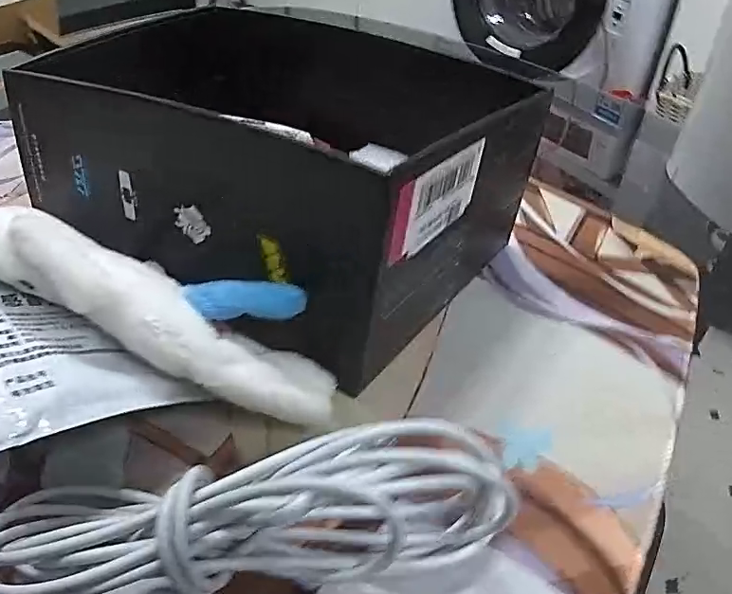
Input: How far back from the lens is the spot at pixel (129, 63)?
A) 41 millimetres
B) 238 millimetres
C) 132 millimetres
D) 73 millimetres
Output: B) 238 millimetres
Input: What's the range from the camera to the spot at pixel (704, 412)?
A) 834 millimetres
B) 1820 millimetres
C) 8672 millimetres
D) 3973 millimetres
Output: A) 834 millimetres
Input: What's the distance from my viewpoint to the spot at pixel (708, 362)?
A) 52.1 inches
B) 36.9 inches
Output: B) 36.9 inches
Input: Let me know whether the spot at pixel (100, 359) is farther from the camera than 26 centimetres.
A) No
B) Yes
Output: A) No
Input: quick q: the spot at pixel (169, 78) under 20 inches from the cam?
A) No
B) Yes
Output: B) Yes
